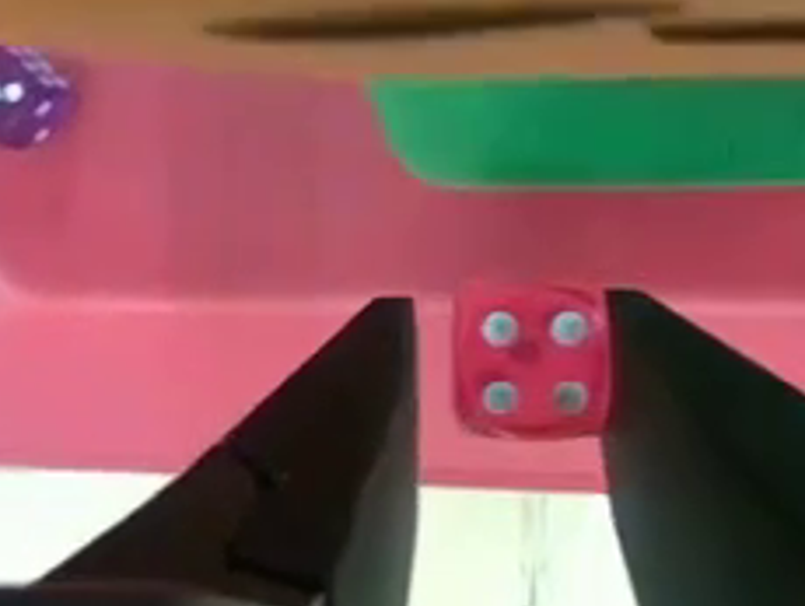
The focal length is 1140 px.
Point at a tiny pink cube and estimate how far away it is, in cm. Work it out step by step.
Position in the image: (526, 359)
Edges: (532, 288), (532, 439)
Apparent size = 439 - 288 = 151 px
Real size ≈ 1.3 cm
Depth = focal length * real size / apparent size = 1140 * 1.3 / 151 = 9.8 cm
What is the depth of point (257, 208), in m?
0.189
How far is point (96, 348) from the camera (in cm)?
19.0
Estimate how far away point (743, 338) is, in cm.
17.0
